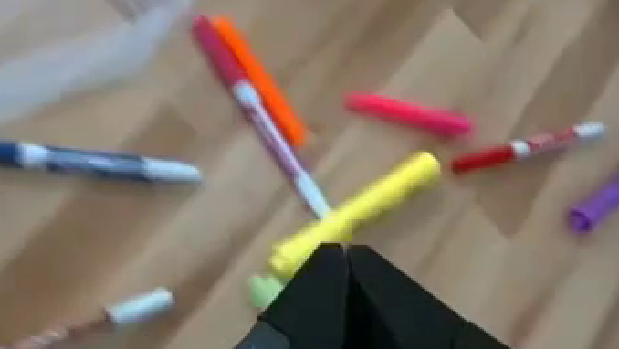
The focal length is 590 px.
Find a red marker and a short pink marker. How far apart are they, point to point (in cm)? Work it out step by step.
Red marker: pixel (515, 150), depth: about 39.9 cm
Short pink marker: pixel (437, 121), depth: about 38.2 cm
Difference in the image plane: about 6.0 cm
Depth difference = 39.9 - 38.2 = 1.7 cm
Straight-line distance = sqrt(difference in the image plane^2 + depth difference^2) = sqrt(6.0^2 + 1.7^2) = 6.2 cm
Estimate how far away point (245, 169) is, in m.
0.339
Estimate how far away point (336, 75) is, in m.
0.372
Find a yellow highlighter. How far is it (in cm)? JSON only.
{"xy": [417, 170], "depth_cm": 35.9}
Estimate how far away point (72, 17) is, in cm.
32.2
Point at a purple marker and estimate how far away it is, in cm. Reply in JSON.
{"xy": [592, 211], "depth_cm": 40.4}
